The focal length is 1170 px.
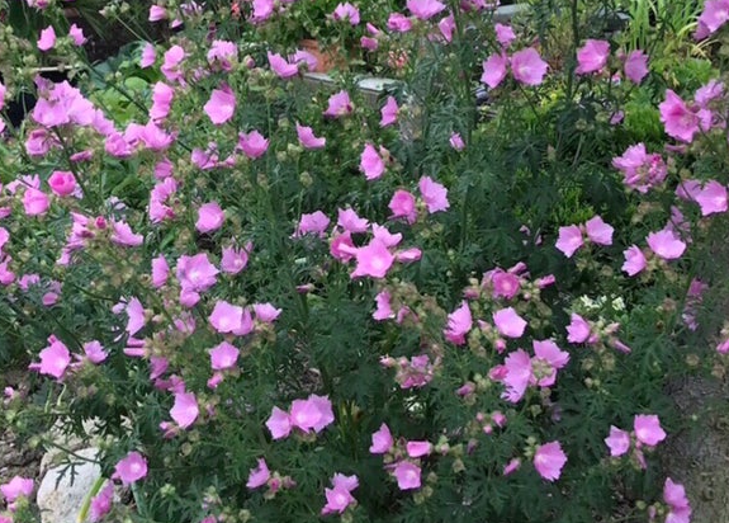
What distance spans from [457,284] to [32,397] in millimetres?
1201

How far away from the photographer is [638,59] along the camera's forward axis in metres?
2.13

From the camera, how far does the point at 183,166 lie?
77.1 inches

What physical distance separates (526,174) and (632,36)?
1429mm

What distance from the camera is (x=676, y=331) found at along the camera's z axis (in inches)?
80.3

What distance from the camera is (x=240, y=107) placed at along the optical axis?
6.94 ft

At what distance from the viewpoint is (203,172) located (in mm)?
2069

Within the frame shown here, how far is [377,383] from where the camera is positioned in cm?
208

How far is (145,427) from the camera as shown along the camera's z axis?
212 centimetres

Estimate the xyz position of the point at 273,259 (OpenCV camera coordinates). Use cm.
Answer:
(-17, 0, 212)

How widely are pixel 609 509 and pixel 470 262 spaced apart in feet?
1.67

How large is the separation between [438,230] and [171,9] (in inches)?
26.5

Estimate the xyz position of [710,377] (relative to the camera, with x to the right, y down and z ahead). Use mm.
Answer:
(615, 205, 2122)

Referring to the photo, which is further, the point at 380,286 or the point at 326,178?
the point at 326,178

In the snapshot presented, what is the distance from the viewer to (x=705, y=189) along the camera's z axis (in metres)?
1.89

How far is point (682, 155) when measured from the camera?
2.19 meters

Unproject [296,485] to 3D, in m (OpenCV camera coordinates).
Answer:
(-0.12, 0.38, 2.02)

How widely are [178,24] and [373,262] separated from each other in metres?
0.71

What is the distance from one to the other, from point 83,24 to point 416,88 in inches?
183

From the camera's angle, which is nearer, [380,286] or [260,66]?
[380,286]
